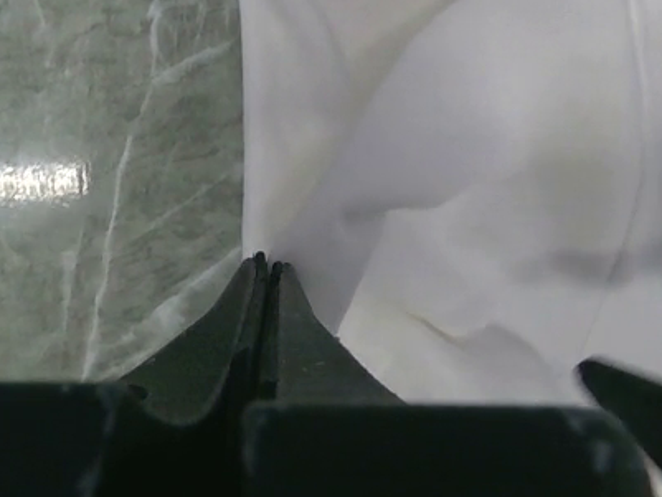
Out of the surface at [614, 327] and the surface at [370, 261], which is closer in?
surface at [370, 261]

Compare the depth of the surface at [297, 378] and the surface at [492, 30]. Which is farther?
surface at [492, 30]

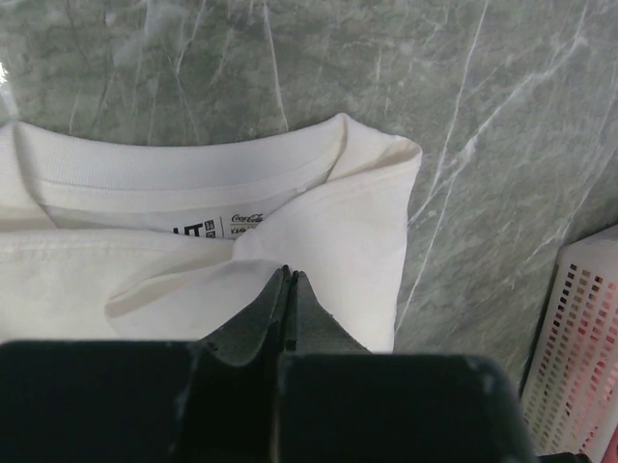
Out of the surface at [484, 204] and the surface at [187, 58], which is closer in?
surface at [187, 58]

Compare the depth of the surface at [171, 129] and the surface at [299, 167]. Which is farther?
surface at [299, 167]

